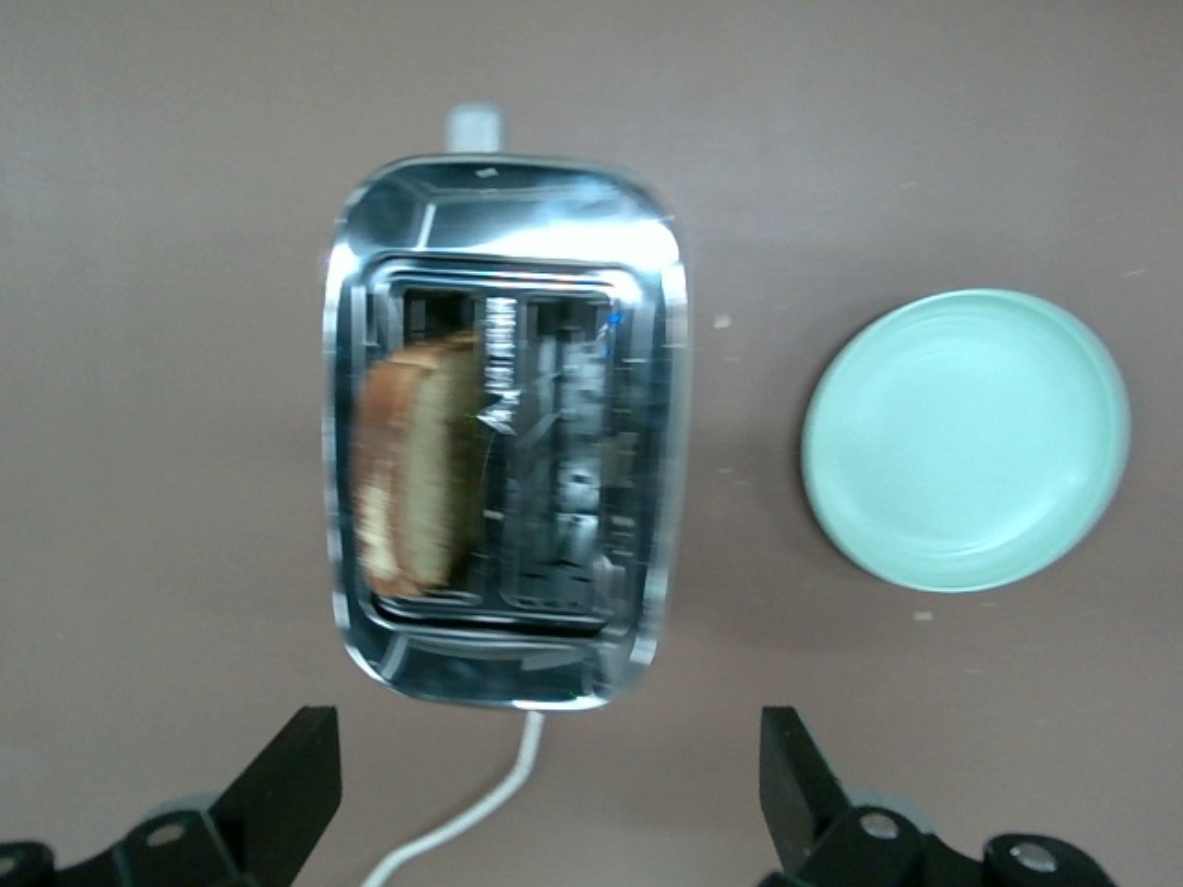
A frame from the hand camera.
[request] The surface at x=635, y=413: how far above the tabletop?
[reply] 18.3 cm
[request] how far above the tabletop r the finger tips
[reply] 33.6 cm
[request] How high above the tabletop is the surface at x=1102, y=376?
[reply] 2.2 cm
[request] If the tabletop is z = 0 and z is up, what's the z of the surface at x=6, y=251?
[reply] 0.0 cm
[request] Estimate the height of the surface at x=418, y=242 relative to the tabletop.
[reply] 18.6 cm
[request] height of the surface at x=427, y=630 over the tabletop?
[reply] 18.5 cm
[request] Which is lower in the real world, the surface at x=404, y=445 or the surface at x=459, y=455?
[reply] the surface at x=459, y=455
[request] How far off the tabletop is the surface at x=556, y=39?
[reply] 0.0 cm
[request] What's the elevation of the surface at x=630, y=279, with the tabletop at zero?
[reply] 18.4 cm
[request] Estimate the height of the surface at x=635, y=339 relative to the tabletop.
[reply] 18.2 cm
